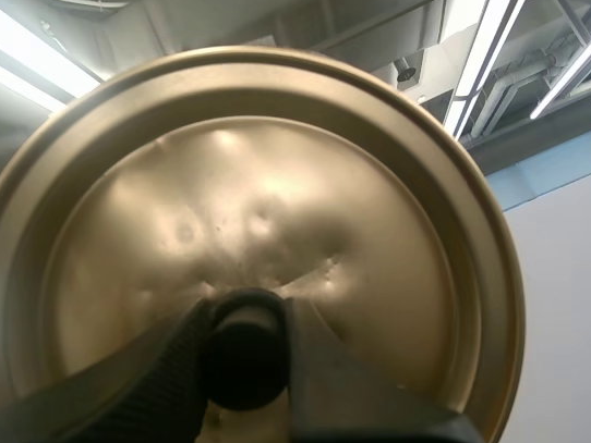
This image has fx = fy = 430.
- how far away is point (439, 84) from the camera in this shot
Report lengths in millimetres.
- The depth is 3736 mm.
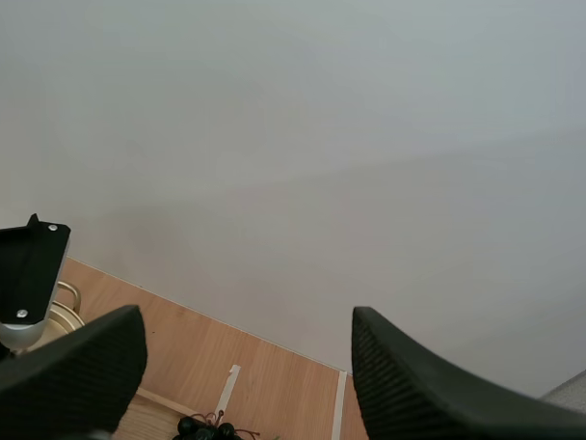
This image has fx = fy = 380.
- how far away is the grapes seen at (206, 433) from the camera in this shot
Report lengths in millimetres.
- The depth is 408 mm.
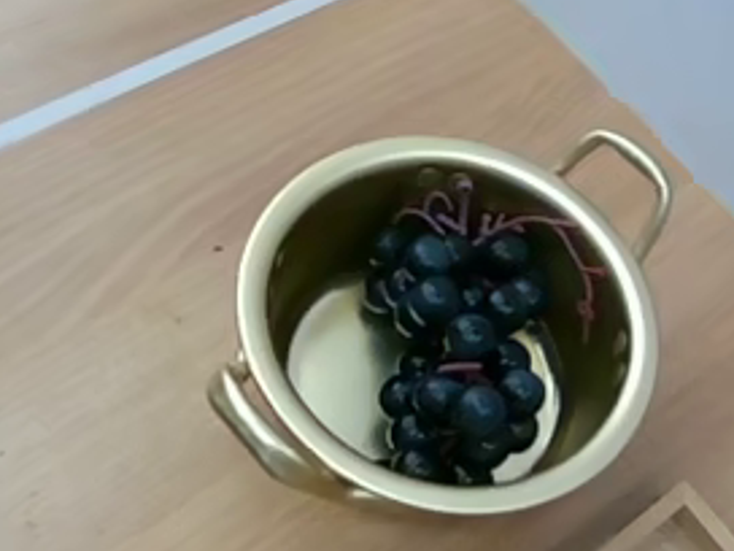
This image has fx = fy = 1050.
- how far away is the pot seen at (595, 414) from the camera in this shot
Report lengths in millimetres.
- The depth is 411 mm.
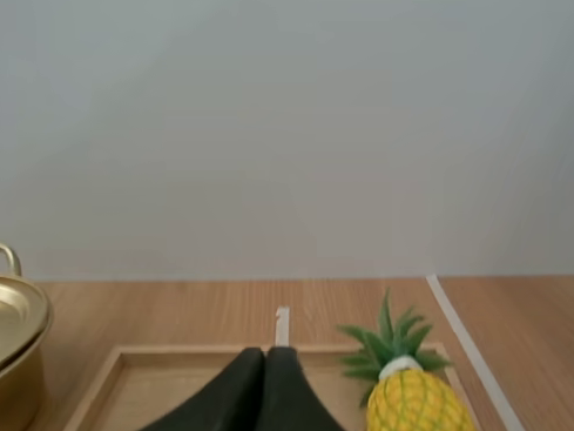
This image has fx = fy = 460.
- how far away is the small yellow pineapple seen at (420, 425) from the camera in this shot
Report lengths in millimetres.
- The depth is 229 mm.
